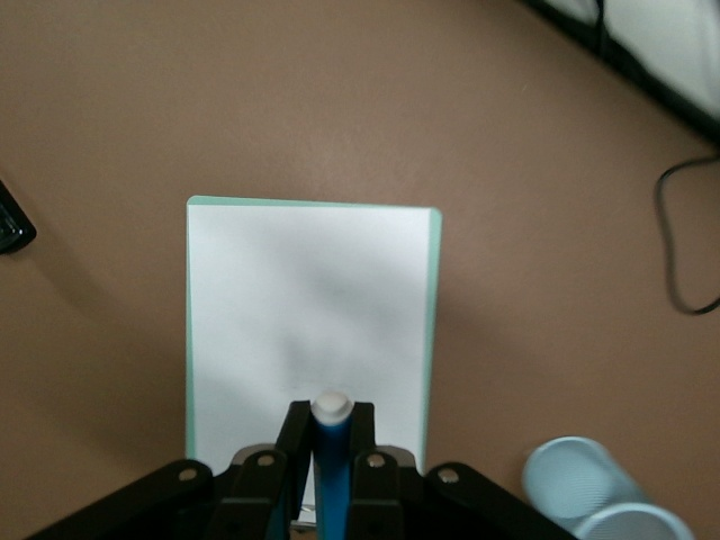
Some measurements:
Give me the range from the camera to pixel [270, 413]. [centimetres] 40 cm
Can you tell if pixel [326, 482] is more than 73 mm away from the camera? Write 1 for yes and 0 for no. 1
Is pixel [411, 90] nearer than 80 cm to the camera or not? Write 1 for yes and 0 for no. 1
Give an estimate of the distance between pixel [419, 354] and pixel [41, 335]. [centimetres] 35 cm
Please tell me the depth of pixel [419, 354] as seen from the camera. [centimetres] 39 cm
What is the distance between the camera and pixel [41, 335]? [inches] 16 in
